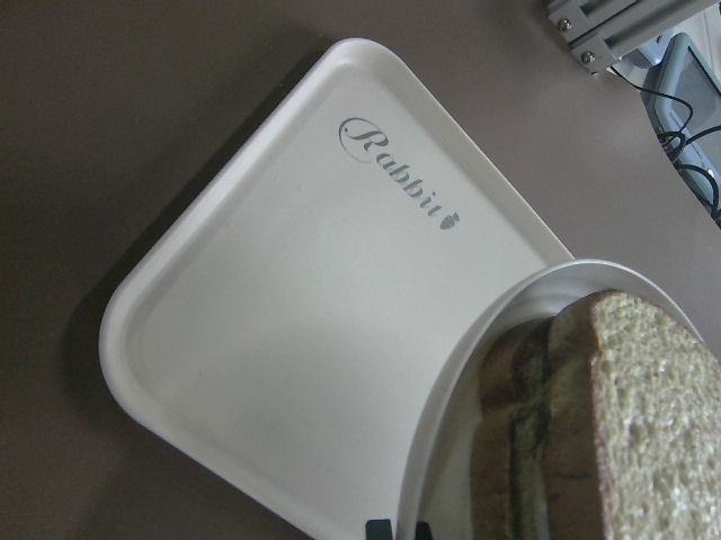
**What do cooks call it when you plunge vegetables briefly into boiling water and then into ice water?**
Blanching

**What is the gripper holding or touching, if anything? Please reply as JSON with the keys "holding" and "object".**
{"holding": true, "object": "white dish with sliced bread in it"}

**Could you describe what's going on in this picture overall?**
A pale, square tray with rounded corners lies on a brown surface, and a white dish holding sliced bread is held in front of it at the lower right. In the upper right corner there are metal framing, dark cables and a pale device.

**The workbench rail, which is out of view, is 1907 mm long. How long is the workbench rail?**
1907 mm

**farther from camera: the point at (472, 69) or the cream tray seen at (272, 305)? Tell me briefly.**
The point at (472, 69) is further away.

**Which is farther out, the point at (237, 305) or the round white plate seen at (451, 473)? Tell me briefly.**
I think the point at (237, 305).

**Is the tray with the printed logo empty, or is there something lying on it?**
The inside of the tray looks empty, though another item blocks the view of one corner.

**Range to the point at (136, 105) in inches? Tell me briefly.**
Somewhere near 8.4 inches.

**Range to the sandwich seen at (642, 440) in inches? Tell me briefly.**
5.2 inches, roughly.

